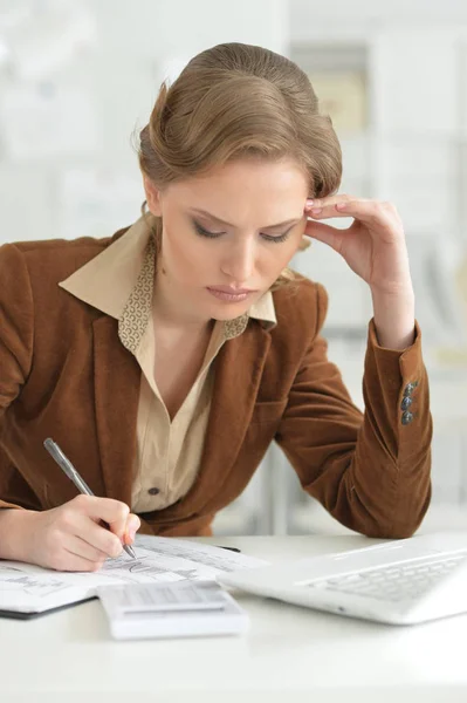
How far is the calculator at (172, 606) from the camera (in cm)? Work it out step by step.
Opposite edges: (106, 616), (242, 609)
True size ~ 10.9 cm
Size in the image = sqrt((242 - 106)**2 + (616 - 609)**2) = 136 px
Focal length ~ 1770 px
Depth = focal length * true size / size in the image = 1770 * 10.9 / 136 = 141.9 cm
